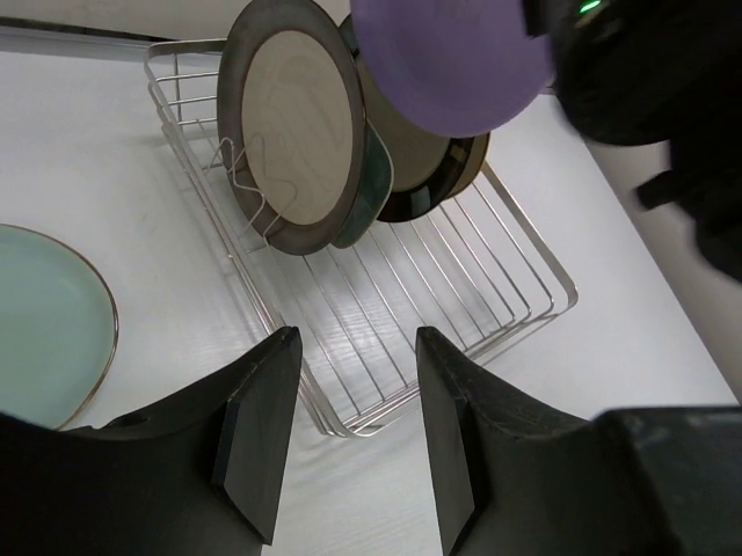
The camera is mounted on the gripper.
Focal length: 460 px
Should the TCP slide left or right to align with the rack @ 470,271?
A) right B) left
A) right
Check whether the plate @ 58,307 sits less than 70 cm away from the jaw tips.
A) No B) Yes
B) Yes
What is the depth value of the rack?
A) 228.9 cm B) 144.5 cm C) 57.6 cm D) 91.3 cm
C) 57.6 cm
